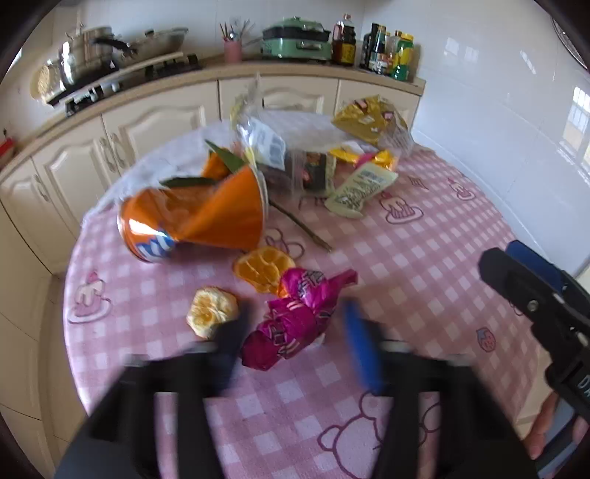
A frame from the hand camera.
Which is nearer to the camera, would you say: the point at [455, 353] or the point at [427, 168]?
the point at [455, 353]
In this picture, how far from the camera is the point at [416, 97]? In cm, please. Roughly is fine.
73 centimetres
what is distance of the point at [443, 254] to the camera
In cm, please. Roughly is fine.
18 centimetres
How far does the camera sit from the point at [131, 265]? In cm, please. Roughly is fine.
15 centimetres
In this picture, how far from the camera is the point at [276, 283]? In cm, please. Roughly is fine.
15 centimetres
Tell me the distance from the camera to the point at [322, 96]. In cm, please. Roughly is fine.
66 centimetres
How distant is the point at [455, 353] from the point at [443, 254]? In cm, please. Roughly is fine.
10 centimetres
